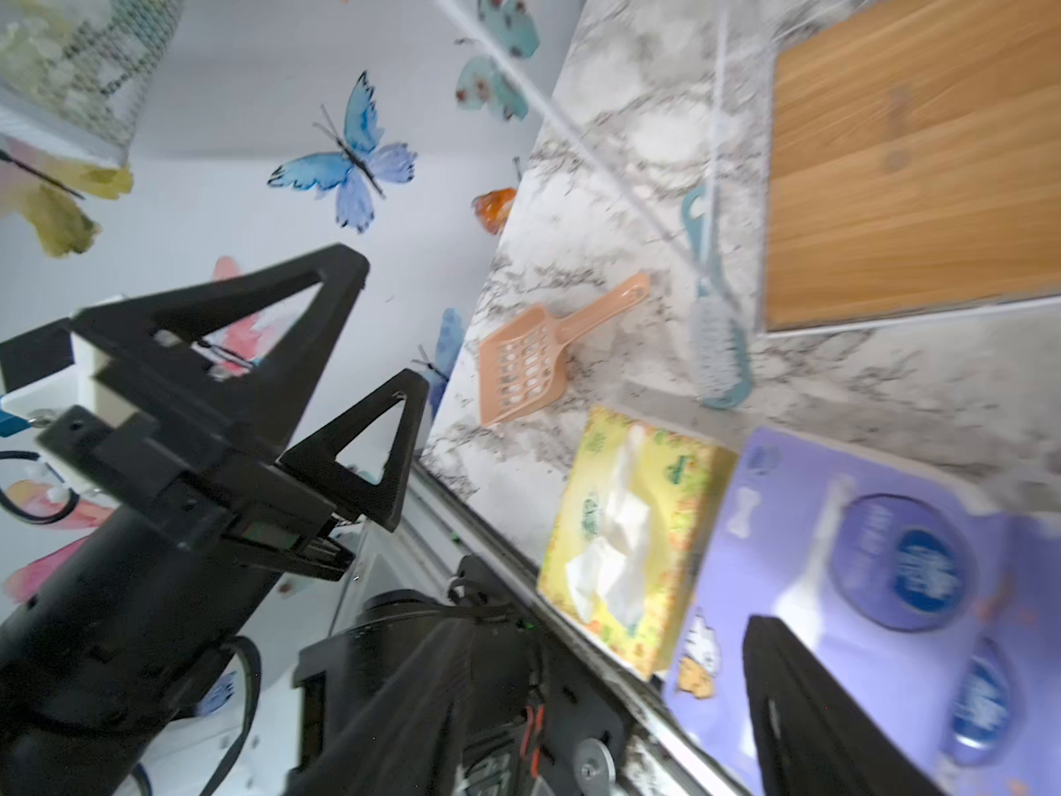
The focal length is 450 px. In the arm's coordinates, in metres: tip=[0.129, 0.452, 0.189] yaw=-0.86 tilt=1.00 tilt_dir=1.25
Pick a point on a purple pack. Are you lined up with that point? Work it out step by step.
Purple pack: at (1024, 642)
Where the gripper would land if it went straight down: (786, 611)
Offset right in the picture ≈ 0.074 m
Offset up in the picture ≈ -0.007 m
Picture right, in the arm's axes = (cos(yaw), sin(yaw)) = (cos(-0.86), sin(-0.86)) = (0.652, -0.758)
Picture up, in the arm's axes = (-sin(yaw), cos(yaw)) = (0.758, 0.652)
Move = offset right · picture right + offset up · picture up = 0.074 · (0.652, -0.758) + (-0.007) · (0.758, 0.652) = (0.043, -0.061) m
Target = tip + move = (0.129, 0.452) + (0.043, -0.061) = (0.172, 0.391) m
Distance to move = √(0.043² + (-0.061)²) = 0.075 m
Lined up (within 0.02 m)? 0.075 ≥ 0.02, so no
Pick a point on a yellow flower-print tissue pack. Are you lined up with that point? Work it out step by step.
Yellow flower-print tissue pack: at (648, 476)
Where the gripper would land if it went straight down: (786, 611)
Offset right in the picture ≈ -0.071 m
Offset up in the picture ≈ 0.063 m
Picture right, in the arm's axes = (cos(yaw), sin(yaw)) = (cos(-0.86), sin(-0.86)) = (0.652, -0.758)
Picture up, in the arm's axes = (-sin(yaw), cos(yaw)) = (0.758, 0.652)
Move = offset right · picture right + offset up · picture up = -0.071 · (0.652, -0.758) + 0.063 · (0.758, 0.652) = (0.001, 0.095) m
Target = tip + move = (0.129, 0.452) + (0.001, 0.095) = (0.130, 0.547) m
Distance to move = √(0.001² + 0.095²) = 0.095 m
Lined up (within 0.02 m)? 0.095 ≥ 0.02, so no
